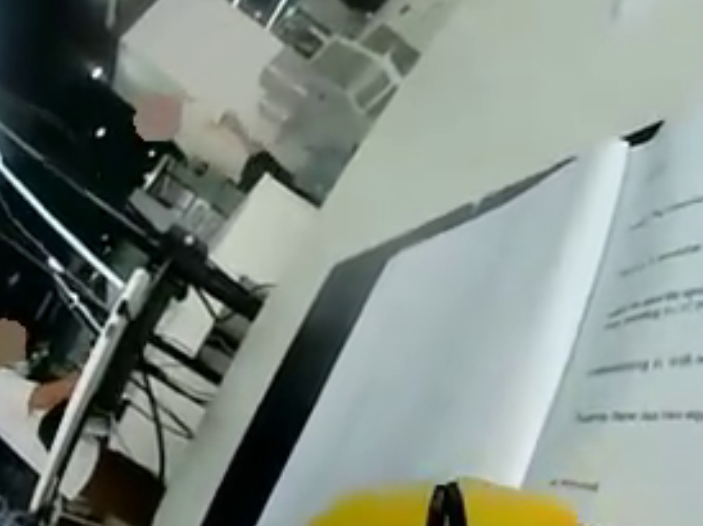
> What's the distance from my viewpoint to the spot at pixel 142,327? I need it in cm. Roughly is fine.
54 centimeters
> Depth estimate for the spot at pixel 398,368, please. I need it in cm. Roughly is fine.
22 centimeters
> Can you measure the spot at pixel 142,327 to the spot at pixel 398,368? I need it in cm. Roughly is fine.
40 centimeters
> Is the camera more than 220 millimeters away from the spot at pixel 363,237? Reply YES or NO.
YES
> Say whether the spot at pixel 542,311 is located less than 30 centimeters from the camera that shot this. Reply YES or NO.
YES
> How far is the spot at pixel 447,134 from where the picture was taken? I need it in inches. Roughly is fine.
15 inches
